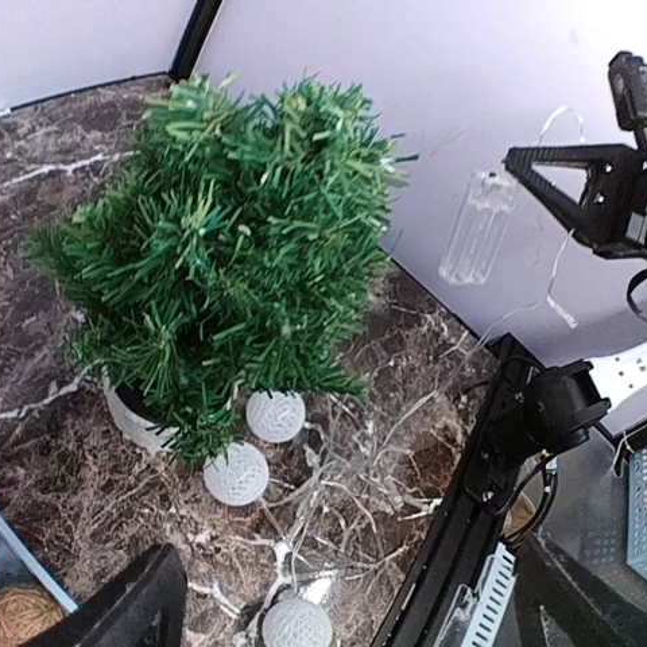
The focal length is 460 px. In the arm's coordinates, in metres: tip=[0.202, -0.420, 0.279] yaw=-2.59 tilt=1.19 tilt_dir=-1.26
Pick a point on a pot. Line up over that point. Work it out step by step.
Pot: at (136, 421)
Going straight down, the gripper lands at: (162, 613)
Error right in the picture: about -0.047 m
Error up in the picture: about 0.120 m
Picture right, in the arm's axes = (cos(yaw), sin(yaw)) = (cos(-2.59), sin(-2.59)) = (-0.852, -0.524)
Picture up, in the arm's axes = (-sin(yaw), cos(yaw)) = (0.524, -0.852)
Move = error right * picture right + error up * picture up = -0.047 * (-0.852, -0.524) + 0.120 * (0.524, -0.852) = (0.103, -0.078) m
New position = tip + move = (0.202, -0.420) + (0.103, -0.078) = (0.305, -0.498) m
Length of the move = sqrt(0.103^2 + (-0.078)^2) = 0.129 m
Already lined up (within 0.02 m)? 0.129 >= 0.02, so no
